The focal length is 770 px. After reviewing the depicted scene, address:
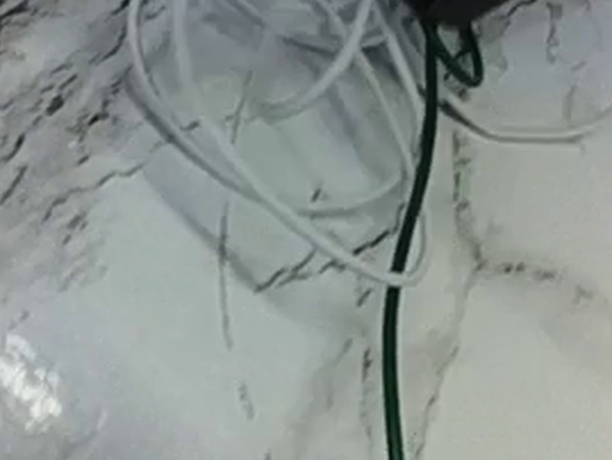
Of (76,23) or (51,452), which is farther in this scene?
(76,23)

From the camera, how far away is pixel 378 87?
0.420 feet

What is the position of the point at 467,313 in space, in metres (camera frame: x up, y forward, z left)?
(-0.013, 0.118, -0.025)

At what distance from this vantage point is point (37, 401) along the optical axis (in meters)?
0.097

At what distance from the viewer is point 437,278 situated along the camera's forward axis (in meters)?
0.119

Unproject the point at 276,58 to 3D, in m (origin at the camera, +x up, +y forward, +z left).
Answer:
(0.028, 0.124, 0.005)

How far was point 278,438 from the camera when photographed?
4.11 inches

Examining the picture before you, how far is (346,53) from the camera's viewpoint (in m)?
0.125

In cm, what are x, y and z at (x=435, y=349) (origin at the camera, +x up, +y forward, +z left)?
(-1.8, 11.5, -1.9)

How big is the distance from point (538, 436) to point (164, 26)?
0.089 meters

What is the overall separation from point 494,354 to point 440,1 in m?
0.055

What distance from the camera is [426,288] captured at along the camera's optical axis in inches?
4.65

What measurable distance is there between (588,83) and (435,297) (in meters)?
0.058

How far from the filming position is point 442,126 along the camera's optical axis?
12.9cm

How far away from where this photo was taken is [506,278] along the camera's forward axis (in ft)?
0.401

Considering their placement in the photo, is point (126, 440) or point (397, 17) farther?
point (397, 17)

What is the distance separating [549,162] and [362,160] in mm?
36

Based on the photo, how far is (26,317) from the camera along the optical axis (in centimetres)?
10.0

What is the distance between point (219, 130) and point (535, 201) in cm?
5.5

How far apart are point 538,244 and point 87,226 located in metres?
0.073

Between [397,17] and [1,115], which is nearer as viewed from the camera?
[1,115]
